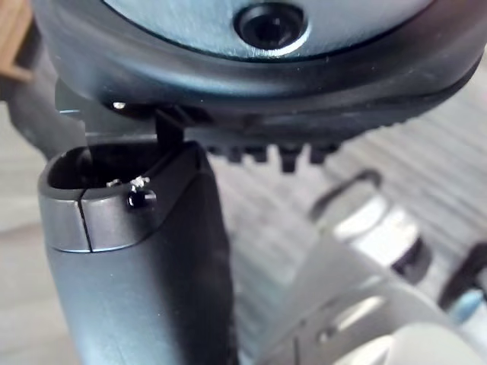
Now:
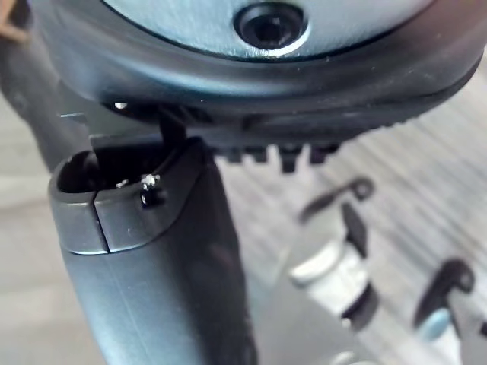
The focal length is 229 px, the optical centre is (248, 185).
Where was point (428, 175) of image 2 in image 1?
[433, 158]
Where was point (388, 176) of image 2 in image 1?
[394, 163]
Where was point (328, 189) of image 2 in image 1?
[335, 184]
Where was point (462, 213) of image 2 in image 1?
[473, 191]
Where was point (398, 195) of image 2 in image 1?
[407, 181]
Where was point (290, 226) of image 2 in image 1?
[302, 225]
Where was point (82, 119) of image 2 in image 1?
on the gripper
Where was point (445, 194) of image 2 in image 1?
[453, 174]
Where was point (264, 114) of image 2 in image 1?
on the gripper
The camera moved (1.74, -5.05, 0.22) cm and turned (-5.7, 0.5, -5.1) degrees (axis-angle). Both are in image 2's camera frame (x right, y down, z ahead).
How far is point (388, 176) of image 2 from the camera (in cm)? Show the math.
Same point in image 1: (394, 163)
Lens distortion: small
Without the rotation = (394, 163) rotated by (5.7, -0.5, 5.1) degrees = (395, 153)
Shift in y = 153 - 176 = -23 px
Pixels from centre = 153 - 185 = -32 px
Depth = (focal length * move down - pixels from centre * move ahead) / shift = (229 * (-5.05) - (-32) * 0.22) / (-23) = (-1156.45 - (-7.04)) / (-23) = -1149.41 / (-23) = 50.0 cm
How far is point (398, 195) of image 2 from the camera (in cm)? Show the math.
Same point in image 1: (407, 181)
Lens distortion: small
Without the rotation = (407, 181) rotated by (5.7, -0.5, 5.1) degrees = (405, 172)
Shift in y = 172 - 195 = -23 px
Pixels from centre = 172 - 185 = -13 px
Depth = (focal length * move down - pixels from centre * move ahead) / shift = (229 * (-5.05) - (-13) * 0.22) / (-23) = (-1156.45 - (-2.86)) / (-23) = -1153.59 / (-23) = 50.2 cm
